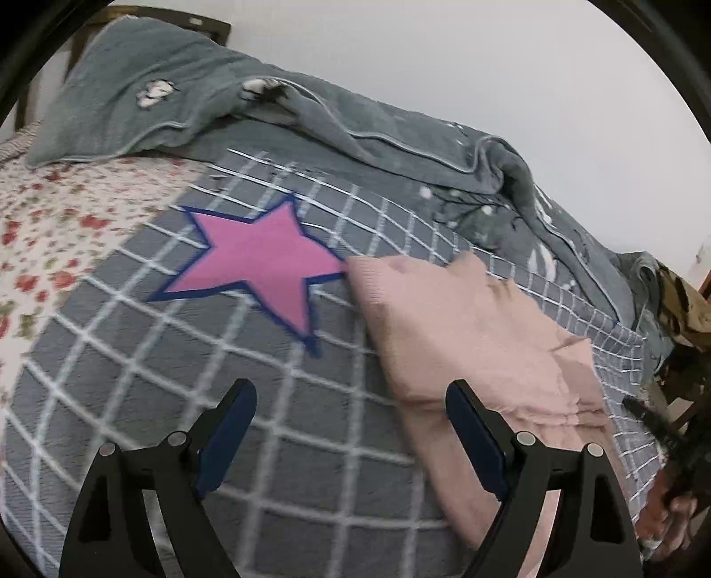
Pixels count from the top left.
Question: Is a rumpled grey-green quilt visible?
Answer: yep

